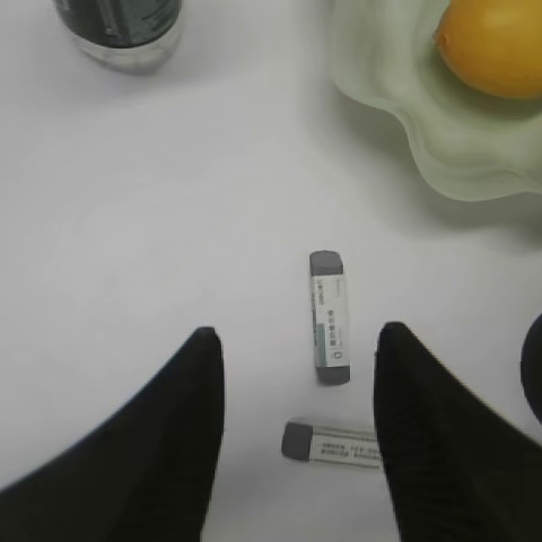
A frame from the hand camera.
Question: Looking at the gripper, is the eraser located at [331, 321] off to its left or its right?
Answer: Right.

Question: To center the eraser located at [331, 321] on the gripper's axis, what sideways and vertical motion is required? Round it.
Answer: 2 centimetres right, 7 centimetres down.

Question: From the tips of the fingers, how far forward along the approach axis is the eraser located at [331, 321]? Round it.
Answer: 13 centimetres.

